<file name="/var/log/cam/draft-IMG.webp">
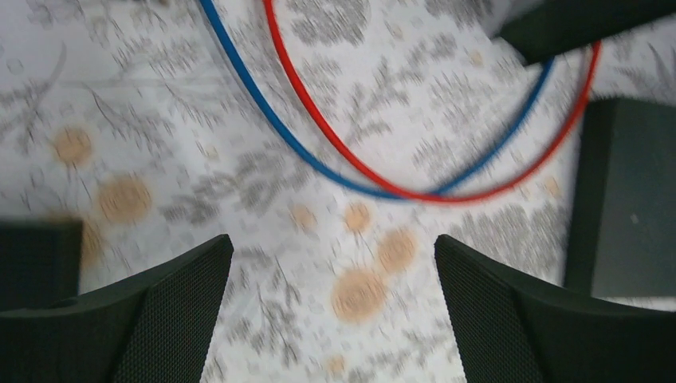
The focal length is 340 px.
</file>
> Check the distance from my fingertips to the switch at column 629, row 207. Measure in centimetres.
25.6 centimeters
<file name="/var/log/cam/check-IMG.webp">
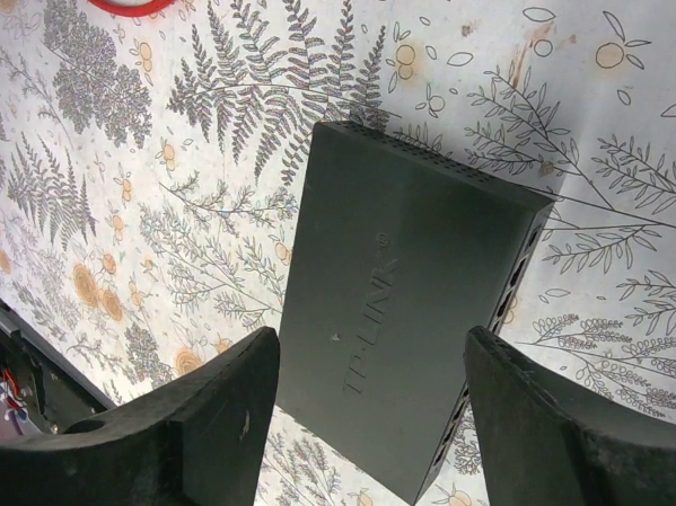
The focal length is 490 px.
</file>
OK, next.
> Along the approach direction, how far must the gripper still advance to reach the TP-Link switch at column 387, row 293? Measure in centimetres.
4.6 centimeters
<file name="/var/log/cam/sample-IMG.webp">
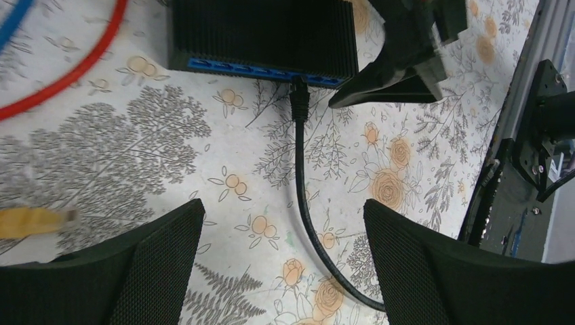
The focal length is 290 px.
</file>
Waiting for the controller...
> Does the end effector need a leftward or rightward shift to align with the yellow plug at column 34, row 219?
Left
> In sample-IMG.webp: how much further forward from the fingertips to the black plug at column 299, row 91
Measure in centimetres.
9.6 centimeters
